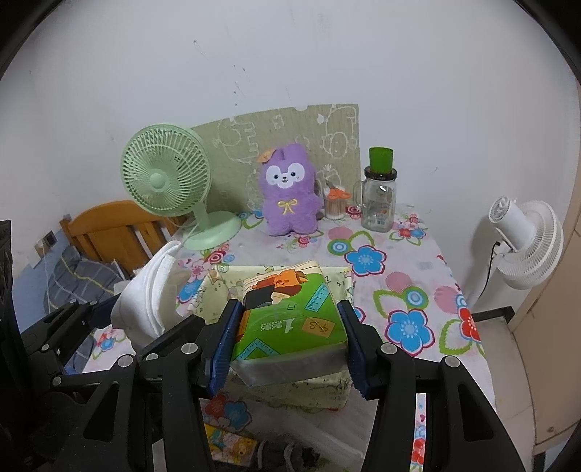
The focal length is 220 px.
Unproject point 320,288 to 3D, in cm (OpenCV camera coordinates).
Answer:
(1.7, 2.1, 11.8)

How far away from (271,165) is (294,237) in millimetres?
181

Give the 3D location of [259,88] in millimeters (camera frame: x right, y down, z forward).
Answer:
(-71, -395, 444)

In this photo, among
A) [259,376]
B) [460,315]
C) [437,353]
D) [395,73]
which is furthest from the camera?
[395,73]

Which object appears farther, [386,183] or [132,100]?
[132,100]

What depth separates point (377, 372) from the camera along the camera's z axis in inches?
2.64

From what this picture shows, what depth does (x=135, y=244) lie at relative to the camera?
788 millimetres

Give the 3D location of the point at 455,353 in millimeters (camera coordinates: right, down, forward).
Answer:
(241, 151, 231)

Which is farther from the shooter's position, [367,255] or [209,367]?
[367,255]

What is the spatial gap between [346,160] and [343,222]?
164 mm

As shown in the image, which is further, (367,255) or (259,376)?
(367,255)

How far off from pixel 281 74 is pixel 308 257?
1.449 ft

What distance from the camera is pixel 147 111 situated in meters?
0.483

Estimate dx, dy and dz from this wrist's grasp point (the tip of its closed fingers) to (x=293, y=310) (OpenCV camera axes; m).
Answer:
(0.001, -0.007, -0.025)

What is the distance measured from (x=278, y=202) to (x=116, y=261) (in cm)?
90.6

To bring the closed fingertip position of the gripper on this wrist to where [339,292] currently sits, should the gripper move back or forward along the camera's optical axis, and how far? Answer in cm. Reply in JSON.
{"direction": "forward", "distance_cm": 16.3}

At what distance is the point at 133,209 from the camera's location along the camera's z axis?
66.5 cm

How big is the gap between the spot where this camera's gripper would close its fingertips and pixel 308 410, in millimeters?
185

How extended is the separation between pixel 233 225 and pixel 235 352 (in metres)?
0.513

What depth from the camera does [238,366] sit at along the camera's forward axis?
8.7 centimetres

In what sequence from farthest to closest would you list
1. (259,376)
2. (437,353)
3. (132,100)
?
(132,100), (437,353), (259,376)

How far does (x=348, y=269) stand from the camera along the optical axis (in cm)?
27.3

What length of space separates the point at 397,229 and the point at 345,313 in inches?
17.83

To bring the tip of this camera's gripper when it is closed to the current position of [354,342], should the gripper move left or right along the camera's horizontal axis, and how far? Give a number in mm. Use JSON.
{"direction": "right", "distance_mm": 25}

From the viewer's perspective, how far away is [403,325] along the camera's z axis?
0.292 meters

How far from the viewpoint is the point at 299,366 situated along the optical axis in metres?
0.088

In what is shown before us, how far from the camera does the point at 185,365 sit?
2.53 inches
